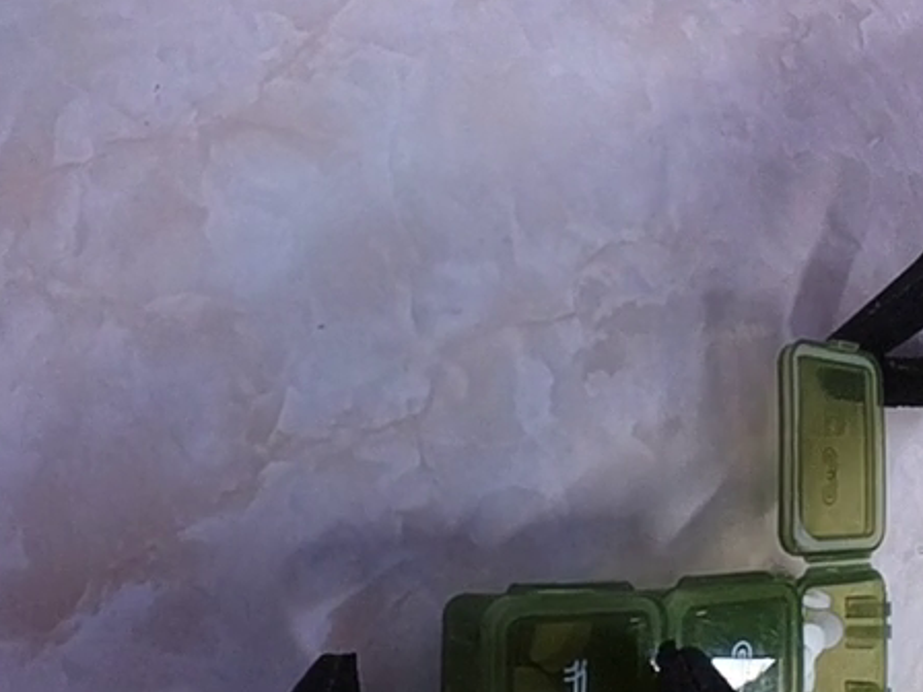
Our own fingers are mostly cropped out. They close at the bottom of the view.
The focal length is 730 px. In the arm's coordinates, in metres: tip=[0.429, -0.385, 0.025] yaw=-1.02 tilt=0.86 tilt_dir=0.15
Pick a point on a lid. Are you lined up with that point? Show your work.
Lid: pixel (833, 427)
Where the gripper would land if it went straight down: (507, 684)
Offset right in the image ≈ 0.067 m
Offset up in the image ≈ 0.039 m
Image right, in the arm's axes = (cos(yaw), sin(yaw)) = (cos(-1.02), sin(-1.02)) = (0.523, -0.852)
Image up, in the arm's axes = (-sin(yaw), cos(yaw)) = (0.852, 0.523)
Move = offset right · image right + offset up · image up = 0.067 · (0.523, -0.852) + 0.039 · (0.852, 0.523) = (0.068, -0.037) m
Goal = tip + move = (0.429, -0.385) + (0.068, -0.037) = (0.497, -0.422) m
Length of the move = √(0.068² + (-0.037)²) = 0.077 m
Lined up (within 0.02 m)? 0.077 ≥ 0.02, so no
